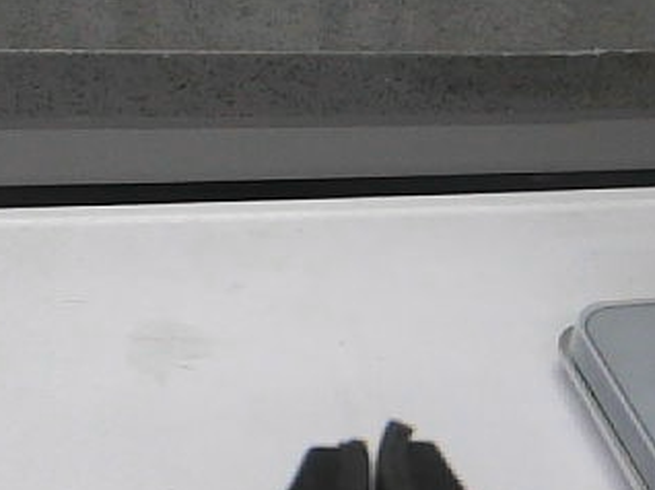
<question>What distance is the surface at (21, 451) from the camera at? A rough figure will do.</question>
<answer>43 cm</answer>
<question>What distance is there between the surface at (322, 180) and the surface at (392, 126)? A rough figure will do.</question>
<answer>5 cm</answer>
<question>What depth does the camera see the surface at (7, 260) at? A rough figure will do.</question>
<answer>55 cm</answer>
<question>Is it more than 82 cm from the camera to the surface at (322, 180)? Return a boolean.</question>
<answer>False</answer>
